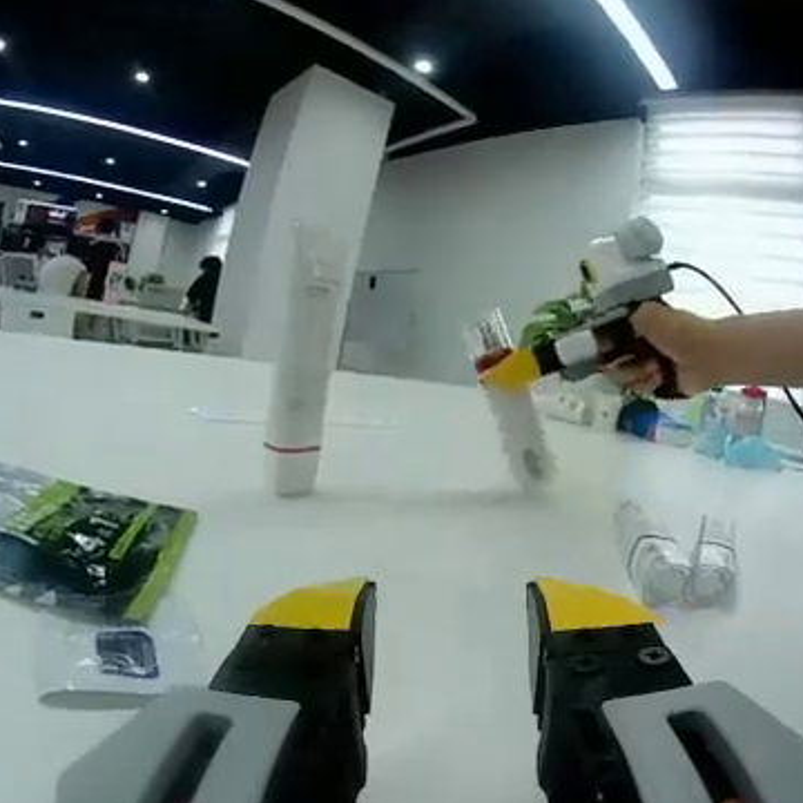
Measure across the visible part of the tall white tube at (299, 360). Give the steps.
True size ~ 3.7 cm
Opposite edges: (278, 357), (333, 366)
Size in pixels = sqrt((333 - 278)**2 + (366 - 357)**2) = 56 px
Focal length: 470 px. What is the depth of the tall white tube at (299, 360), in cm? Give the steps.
Depth = focal length * true size / size in pixels = 470 * 3.7 / 56 = 31.1 cm
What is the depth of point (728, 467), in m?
0.729
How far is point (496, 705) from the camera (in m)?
0.130
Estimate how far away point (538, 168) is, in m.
2.964
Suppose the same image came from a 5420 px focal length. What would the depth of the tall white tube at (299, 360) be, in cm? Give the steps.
Depth = focal length * true size / size in pixels = 5420 * 3.7 / 56 = 358.1 cm
